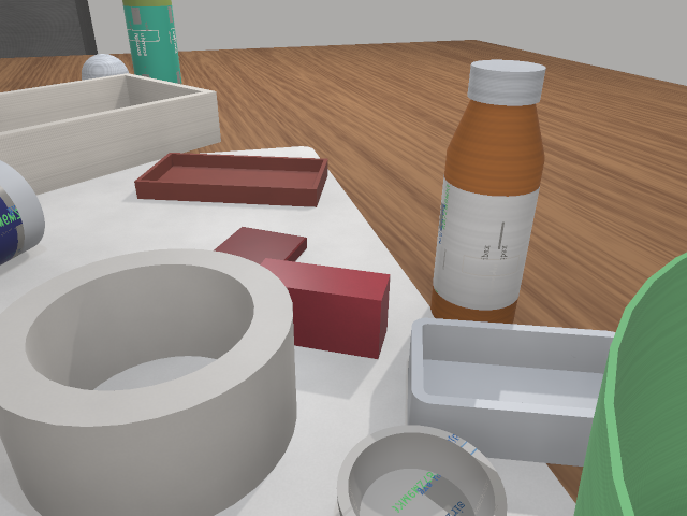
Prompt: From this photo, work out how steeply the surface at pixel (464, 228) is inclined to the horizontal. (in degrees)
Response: 90

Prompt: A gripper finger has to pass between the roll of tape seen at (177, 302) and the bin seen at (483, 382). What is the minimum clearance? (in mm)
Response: 43

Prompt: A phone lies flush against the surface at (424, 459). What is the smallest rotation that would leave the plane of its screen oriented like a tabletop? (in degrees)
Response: 64

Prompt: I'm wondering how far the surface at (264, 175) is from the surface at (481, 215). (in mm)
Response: 253

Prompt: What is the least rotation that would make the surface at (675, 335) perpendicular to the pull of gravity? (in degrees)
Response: 86

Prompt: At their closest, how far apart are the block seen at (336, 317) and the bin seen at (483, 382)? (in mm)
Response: 14

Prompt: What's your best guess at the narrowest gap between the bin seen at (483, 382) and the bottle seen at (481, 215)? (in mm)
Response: 22

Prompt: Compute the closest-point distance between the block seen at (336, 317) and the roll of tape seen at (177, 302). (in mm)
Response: 6

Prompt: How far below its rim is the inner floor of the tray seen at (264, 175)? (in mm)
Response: 11

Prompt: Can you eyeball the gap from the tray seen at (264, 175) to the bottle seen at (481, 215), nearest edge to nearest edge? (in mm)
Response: 139

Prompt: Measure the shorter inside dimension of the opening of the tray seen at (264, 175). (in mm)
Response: 64

